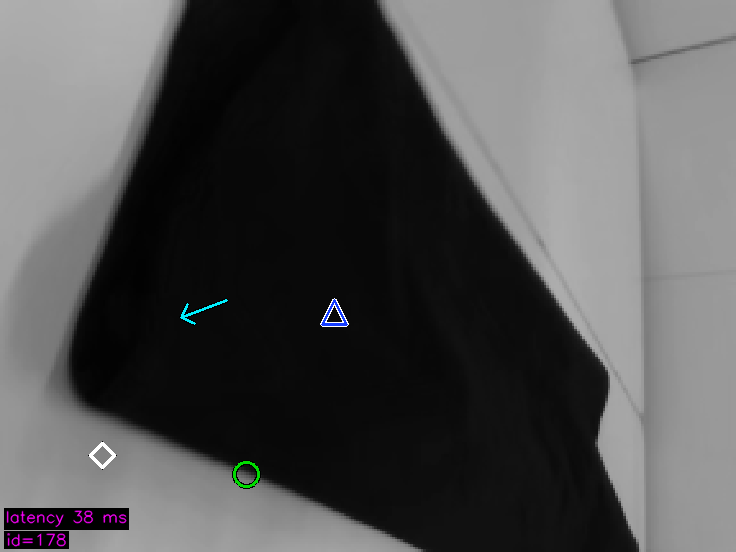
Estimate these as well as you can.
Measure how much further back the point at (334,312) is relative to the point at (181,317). 6.9 centimetres
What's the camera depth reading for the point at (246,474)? 23.1 centimetres
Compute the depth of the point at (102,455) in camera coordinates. 18.3 centimetres
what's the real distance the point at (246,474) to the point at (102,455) 5.9 centimetres
